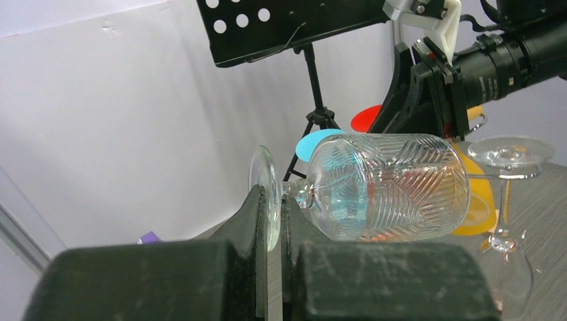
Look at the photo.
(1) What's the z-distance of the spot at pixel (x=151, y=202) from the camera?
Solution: around 76.4 cm
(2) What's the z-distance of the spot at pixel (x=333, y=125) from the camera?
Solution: around 68.7 cm
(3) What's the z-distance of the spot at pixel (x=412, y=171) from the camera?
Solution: around 14.3 cm
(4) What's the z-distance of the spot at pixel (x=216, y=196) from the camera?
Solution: around 85.5 cm
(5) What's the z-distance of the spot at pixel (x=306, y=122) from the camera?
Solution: around 94.2 cm
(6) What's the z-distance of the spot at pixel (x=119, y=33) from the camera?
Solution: around 61.9 cm
